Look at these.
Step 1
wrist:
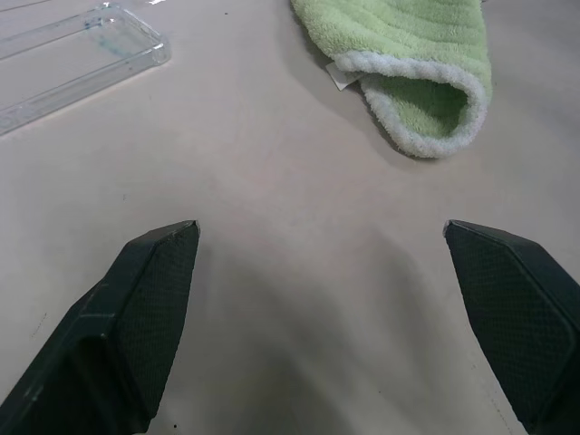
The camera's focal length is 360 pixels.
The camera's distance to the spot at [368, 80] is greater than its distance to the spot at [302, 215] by four centimetres.
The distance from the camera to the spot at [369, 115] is sixteen centimetres.
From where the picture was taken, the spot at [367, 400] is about ten centimetres away.
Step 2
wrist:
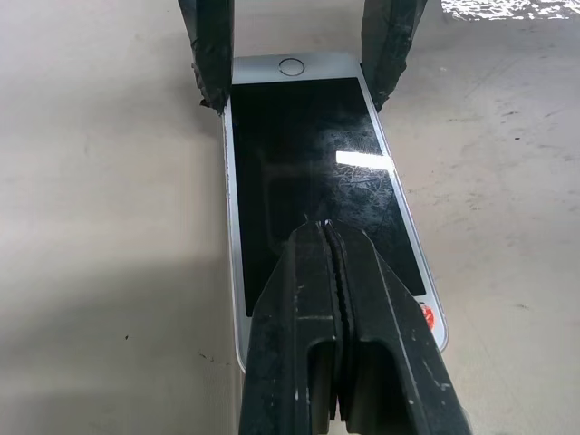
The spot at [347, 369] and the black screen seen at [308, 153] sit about seven centimetres from each other.
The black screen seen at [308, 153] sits twelve centimetres from the camera.
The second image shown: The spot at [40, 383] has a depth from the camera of ten centimetres.
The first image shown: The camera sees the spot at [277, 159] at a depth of fifteen centimetres.
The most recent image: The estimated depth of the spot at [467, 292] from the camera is eleven centimetres.
